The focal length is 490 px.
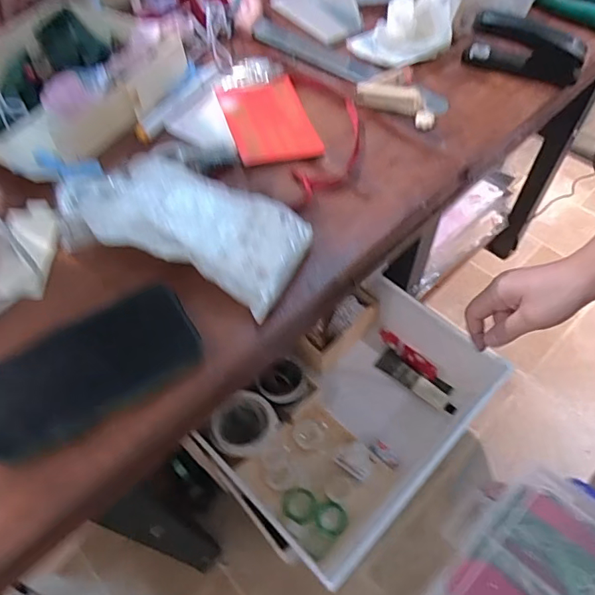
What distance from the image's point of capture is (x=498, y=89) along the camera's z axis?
1.694 ft

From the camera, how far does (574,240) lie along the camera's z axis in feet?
4.59

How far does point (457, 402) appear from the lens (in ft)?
2.85

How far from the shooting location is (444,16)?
0.51 metres

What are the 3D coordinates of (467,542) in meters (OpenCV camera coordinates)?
(0.120, 0.173, 0.347)

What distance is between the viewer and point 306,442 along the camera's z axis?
0.81m

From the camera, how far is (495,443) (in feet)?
3.82

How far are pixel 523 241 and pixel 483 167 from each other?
3.372ft

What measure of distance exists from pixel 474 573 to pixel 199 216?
0.32 metres

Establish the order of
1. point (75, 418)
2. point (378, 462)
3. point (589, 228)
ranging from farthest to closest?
1. point (589, 228)
2. point (378, 462)
3. point (75, 418)

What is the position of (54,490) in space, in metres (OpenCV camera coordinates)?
(-0.154, 0.122, 0.312)

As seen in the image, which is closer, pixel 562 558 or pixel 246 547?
pixel 562 558

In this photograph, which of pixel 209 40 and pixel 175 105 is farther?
pixel 209 40

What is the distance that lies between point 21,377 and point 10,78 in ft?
1.19

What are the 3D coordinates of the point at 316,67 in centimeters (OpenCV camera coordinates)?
(2.1, -25.8, 55.1)

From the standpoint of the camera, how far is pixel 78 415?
1.065 ft

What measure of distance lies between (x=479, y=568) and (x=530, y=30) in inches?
19.68

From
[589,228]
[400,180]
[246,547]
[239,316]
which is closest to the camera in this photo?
[239,316]

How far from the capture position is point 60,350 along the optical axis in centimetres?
35.1

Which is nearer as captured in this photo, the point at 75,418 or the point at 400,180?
the point at 75,418

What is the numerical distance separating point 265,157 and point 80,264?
7.43 inches

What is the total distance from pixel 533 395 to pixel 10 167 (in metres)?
1.18

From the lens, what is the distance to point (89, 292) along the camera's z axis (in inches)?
15.65
